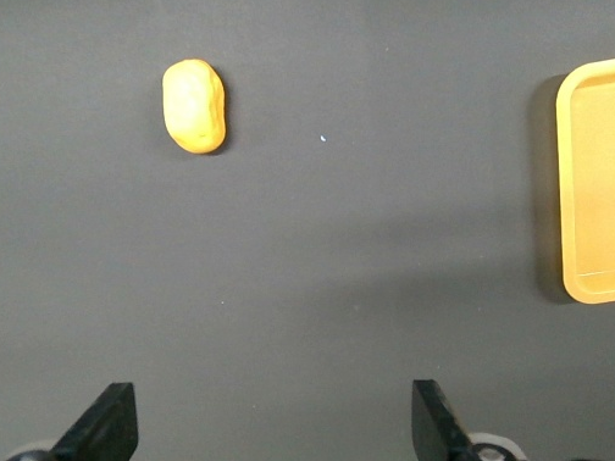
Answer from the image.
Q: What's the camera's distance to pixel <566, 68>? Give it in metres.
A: 0.503 m
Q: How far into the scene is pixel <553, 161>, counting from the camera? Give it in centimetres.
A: 52.6 cm
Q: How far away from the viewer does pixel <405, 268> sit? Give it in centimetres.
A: 55.5 cm
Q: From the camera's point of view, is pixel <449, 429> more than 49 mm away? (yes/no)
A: Yes
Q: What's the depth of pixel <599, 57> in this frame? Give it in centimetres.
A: 50.1 cm
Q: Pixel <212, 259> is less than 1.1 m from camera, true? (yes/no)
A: Yes
